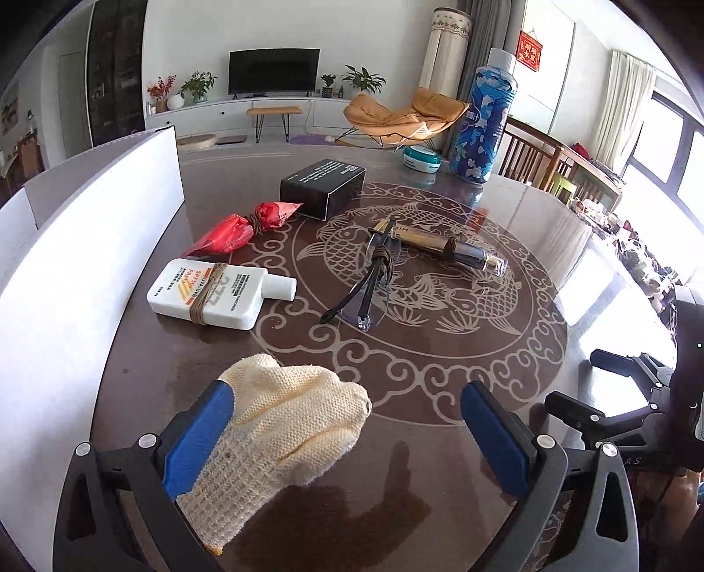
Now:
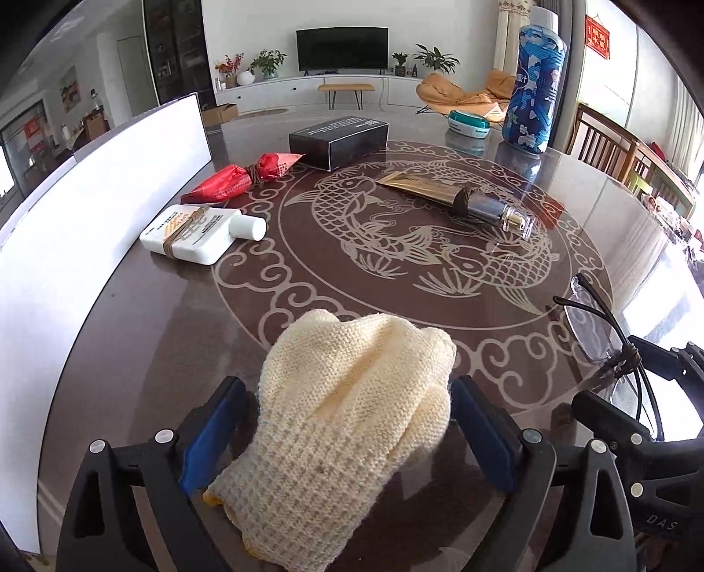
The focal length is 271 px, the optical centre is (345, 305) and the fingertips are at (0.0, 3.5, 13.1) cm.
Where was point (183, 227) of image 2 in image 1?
[207, 288]
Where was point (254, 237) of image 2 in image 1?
[290, 298]
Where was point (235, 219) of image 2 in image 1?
[266, 280]
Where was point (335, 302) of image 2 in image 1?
[388, 354]
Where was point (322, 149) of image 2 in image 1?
[314, 198]
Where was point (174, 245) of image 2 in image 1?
[207, 311]
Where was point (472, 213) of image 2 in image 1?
[456, 258]
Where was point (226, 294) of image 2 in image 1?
[282, 359]
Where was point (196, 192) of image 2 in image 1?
[207, 247]
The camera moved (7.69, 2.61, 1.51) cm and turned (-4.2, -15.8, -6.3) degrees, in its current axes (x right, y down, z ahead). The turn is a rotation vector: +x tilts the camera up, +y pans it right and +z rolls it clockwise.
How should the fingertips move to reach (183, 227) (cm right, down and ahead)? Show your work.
In image 1: (207, 288)
Lens distortion: too large to triangulate
Estimated depth ≈ 16.8 cm
Right of the camera ≈ -11.8 cm
Down from the camera ≈ -5.8 cm
From the fingertips = (right, down, depth) − fingertips = (-11.8, -5.8, 16.8) − (0.0, 3.5, 13.1) = (-11.8, -9.3, 3.7) cm
Would closing now pinch that exact spot? no
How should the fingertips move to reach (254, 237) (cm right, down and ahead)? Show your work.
In image 1: (290, 298)
Lens distortion: small
Corrected for the turn = (290, 298) rotated by (4.2, 15.8, 6.3) degrees = (367, 276)
Parallax in x = 367 − 254 = 113 px
Pixels from centre = 367 − 345 = 22 px
Depth = (focal length × move right − pixels from centre × move ahead) / parallax = (271 × 7.69 − 22 × 1.51) / 113 = (2083.99 − 33.22) / 113 = 2050.77 / 113 = 18.1 cm
Right of the camera ≈ -6.4 cm
Down from the camera ≈ -4.8 cm
From the fingertips = (right, down, depth) − fingertips = (-6.4, -4.8, 18.1) − (0.0, 3.5, 13.1) = (-6.4, -8.3, 5.0) cm
Would closing now pinch that exact spot? no
